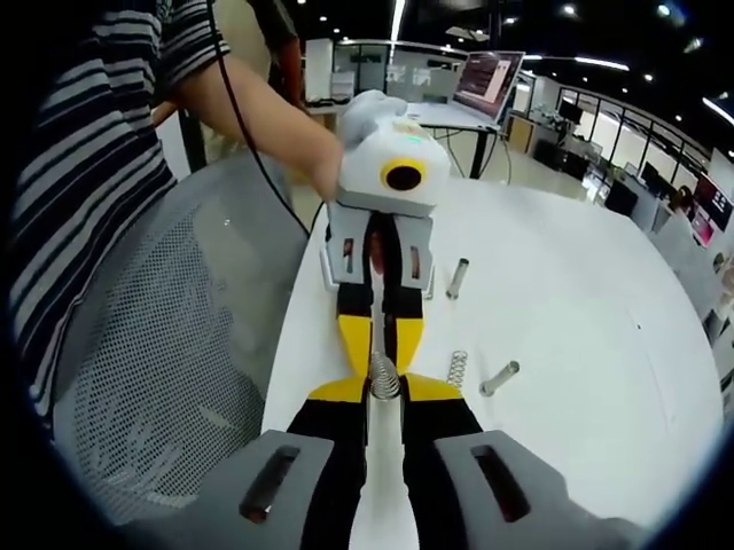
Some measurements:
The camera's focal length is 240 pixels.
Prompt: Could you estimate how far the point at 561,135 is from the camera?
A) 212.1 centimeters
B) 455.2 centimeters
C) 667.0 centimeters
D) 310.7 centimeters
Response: D

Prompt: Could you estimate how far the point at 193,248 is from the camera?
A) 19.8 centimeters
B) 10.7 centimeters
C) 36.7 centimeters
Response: A

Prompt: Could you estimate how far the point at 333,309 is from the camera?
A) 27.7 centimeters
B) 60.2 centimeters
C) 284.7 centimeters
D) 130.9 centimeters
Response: A

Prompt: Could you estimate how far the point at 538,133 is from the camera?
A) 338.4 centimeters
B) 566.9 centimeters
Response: A

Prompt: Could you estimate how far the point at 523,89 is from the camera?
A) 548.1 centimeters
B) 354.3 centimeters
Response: B

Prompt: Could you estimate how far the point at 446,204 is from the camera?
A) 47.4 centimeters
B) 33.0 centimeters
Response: A

